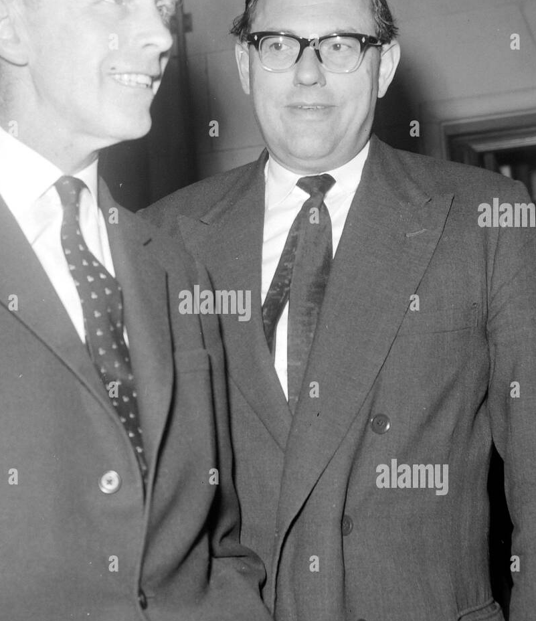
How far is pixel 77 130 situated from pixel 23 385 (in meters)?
0.29

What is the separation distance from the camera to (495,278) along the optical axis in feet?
4.57

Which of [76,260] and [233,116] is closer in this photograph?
[76,260]

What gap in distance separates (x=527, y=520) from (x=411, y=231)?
1.33 ft

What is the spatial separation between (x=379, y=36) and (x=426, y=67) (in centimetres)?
166

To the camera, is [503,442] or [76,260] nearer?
[76,260]

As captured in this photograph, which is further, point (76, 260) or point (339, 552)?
point (339, 552)

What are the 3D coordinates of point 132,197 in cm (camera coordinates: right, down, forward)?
(-39, -32, 298)

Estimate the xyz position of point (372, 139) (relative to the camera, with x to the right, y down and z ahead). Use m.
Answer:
(0.15, -0.25, 1.54)

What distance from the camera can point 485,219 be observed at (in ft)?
4.67

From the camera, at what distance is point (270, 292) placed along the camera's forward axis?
1407mm

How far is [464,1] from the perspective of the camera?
3.11m

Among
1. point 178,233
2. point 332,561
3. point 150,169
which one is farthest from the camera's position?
point 150,169

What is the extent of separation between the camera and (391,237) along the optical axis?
1413 millimetres

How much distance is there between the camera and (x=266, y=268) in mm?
1450

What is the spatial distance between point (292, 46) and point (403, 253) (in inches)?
13.3

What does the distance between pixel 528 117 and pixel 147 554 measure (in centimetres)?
239

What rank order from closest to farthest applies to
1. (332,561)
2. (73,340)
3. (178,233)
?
(73,340)
(332,561)
(178,233)

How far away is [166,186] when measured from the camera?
3084 millimetres

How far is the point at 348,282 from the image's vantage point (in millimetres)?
1375

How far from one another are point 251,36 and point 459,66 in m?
1.73

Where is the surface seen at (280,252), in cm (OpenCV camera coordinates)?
(2, -8, 146)

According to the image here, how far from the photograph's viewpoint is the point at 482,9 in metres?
3.10
